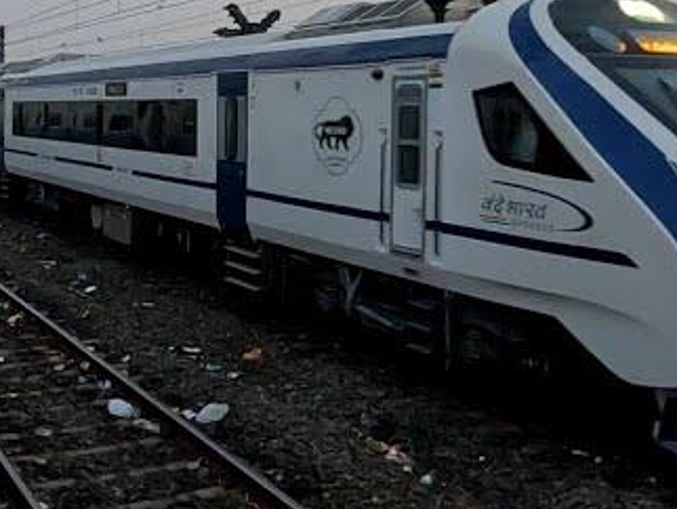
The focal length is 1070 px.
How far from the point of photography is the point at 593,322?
21.2 ft

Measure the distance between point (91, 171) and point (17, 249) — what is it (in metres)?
1.64

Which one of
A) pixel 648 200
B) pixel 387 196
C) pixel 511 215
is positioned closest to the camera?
pixel 648 200

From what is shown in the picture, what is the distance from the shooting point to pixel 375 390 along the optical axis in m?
8.30

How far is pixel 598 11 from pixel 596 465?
2945 millimetres

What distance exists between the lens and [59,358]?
31.2 ft

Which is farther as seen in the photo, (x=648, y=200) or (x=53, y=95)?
(x=53, y=95)

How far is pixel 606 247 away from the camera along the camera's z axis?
6.25 metres

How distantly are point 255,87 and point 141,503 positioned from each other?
17.6 feet

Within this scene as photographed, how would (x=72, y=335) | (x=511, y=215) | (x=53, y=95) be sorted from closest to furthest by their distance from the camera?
(x=511, y=215) → (x=72, y=335) → (x=53, y=95)

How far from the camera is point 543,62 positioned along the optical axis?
6798 millimetres

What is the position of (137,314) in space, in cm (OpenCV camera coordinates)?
(-208, 62, 1123)

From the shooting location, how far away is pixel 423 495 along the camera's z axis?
6263 mm

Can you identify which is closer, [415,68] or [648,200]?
[648,200]

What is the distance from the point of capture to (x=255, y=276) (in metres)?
11.0

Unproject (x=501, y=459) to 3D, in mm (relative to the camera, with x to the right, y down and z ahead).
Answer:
(1016, 1273, 6786)

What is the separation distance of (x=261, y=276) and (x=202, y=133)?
1.95m

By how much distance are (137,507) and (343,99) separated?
4178 millimetres

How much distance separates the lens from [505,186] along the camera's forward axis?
712cm

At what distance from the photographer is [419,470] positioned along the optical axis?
667 centimetres

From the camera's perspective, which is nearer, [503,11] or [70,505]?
[70,505]

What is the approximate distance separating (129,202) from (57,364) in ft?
17.3

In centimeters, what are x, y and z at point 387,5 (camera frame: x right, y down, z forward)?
(45, -224, 956)
